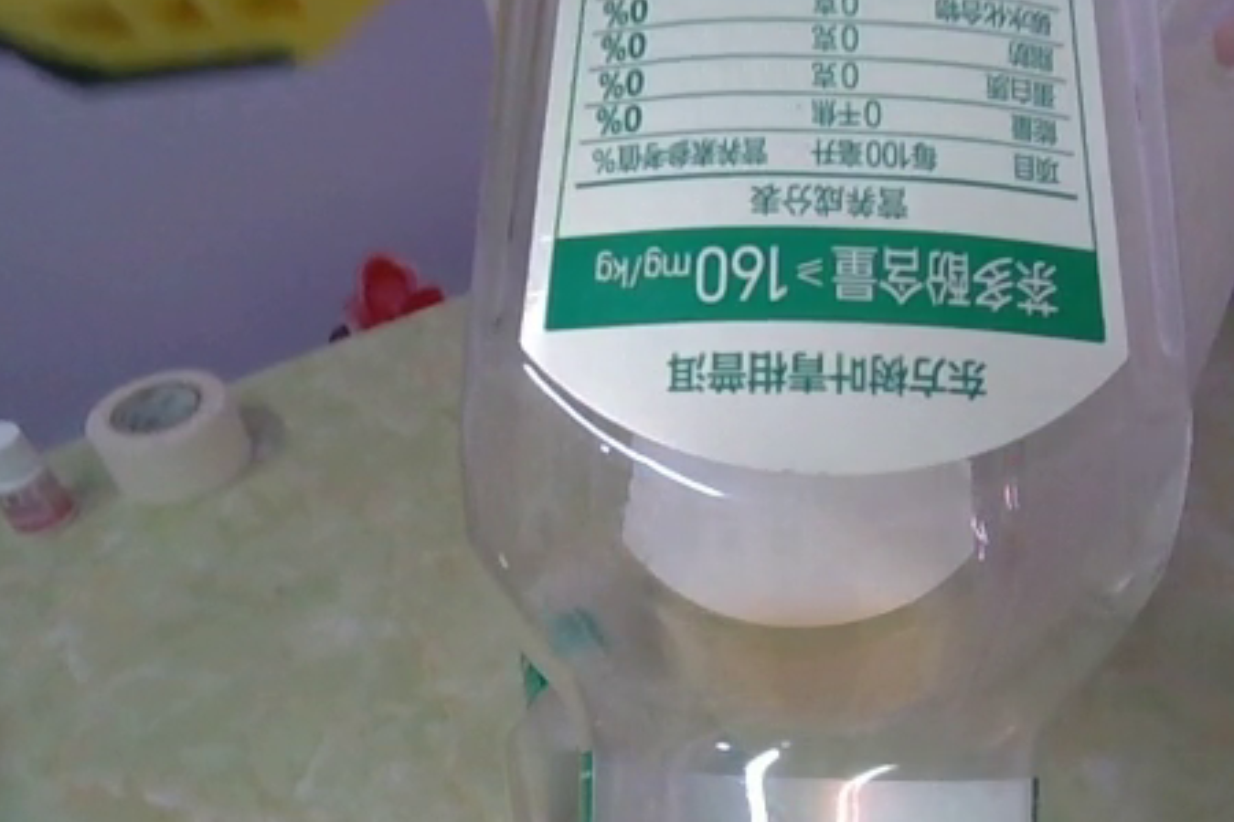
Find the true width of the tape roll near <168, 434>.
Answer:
The tape roll near <168, 434> is roughly 2.6 inches across.
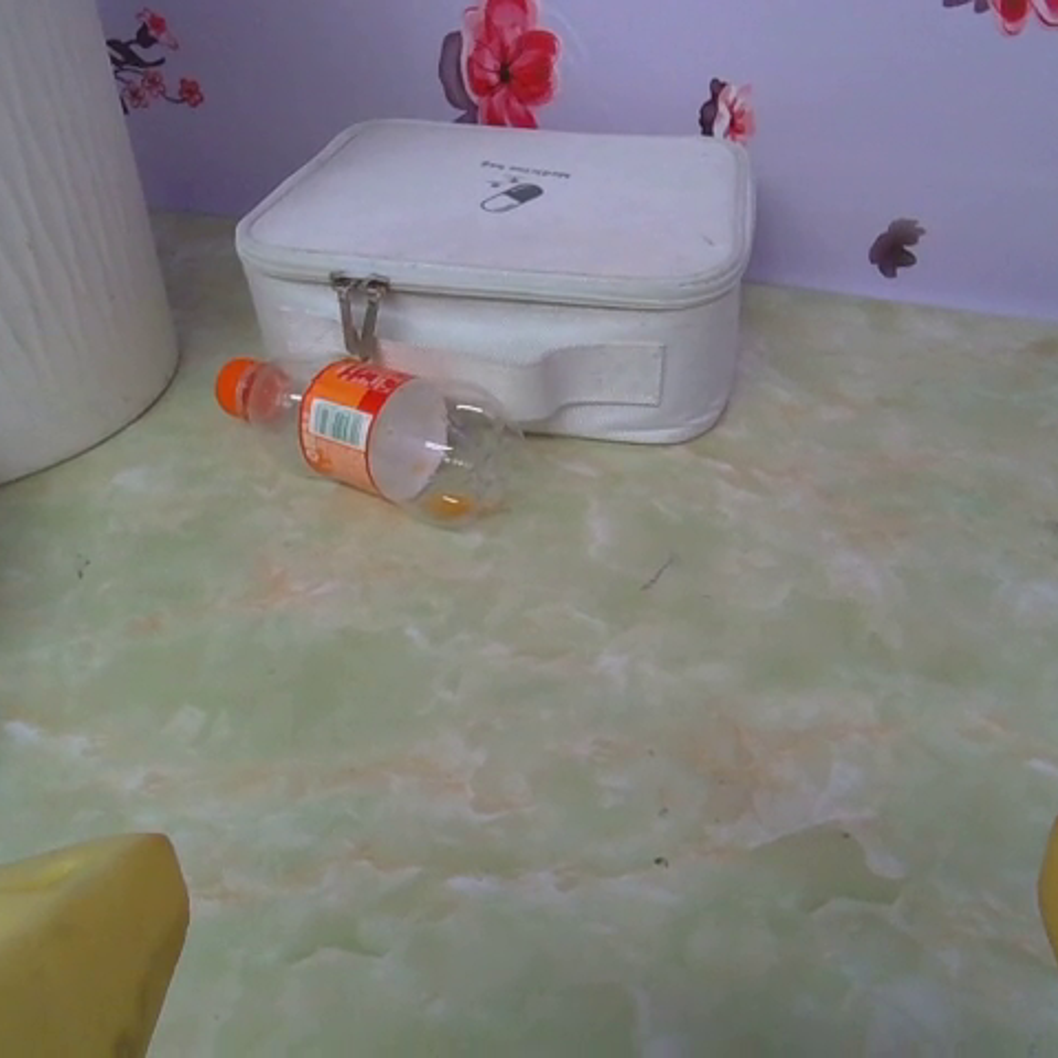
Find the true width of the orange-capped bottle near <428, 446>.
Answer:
The orange-capped bottle near <428, 446> is roughly 2.1 inches across.
